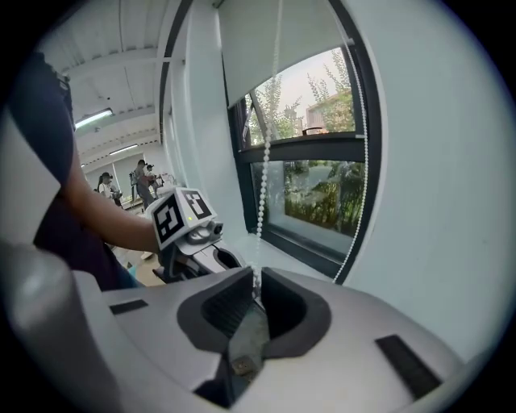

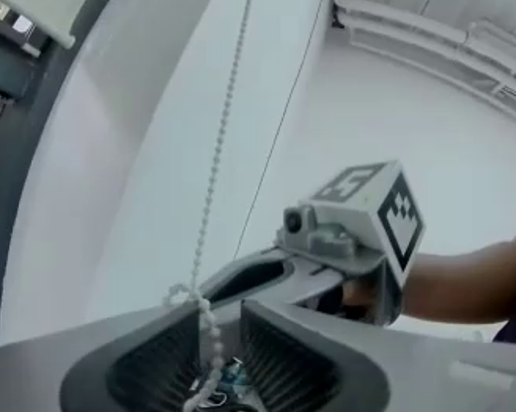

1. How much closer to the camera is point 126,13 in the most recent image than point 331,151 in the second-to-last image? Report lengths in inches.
4.3 inches
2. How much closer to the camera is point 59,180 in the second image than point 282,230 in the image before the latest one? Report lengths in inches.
26.5 inches
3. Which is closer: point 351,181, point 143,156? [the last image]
point 351,181
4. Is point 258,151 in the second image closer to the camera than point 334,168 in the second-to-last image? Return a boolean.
false
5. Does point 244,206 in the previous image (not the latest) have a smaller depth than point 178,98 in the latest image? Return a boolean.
false
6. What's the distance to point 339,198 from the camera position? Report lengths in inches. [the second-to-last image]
22.8 inches
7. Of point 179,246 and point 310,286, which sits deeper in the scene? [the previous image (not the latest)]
point 179,246
